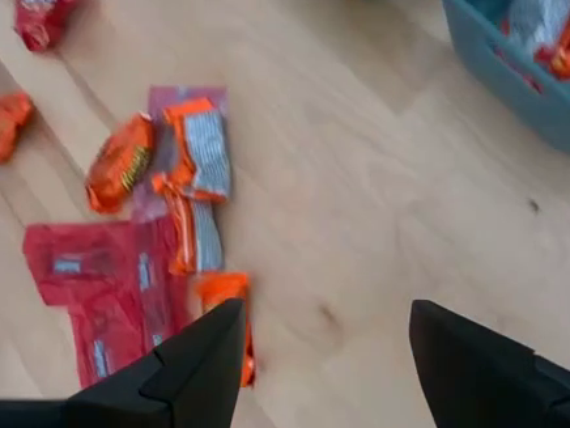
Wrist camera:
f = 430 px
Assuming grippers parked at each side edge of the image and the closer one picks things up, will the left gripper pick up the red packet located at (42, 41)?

yes

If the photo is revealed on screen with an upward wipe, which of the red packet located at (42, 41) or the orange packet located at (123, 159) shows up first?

the orange packet

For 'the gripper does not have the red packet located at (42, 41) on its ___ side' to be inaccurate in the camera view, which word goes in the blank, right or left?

left

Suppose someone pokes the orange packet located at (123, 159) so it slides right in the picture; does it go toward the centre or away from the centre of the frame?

toward the centre

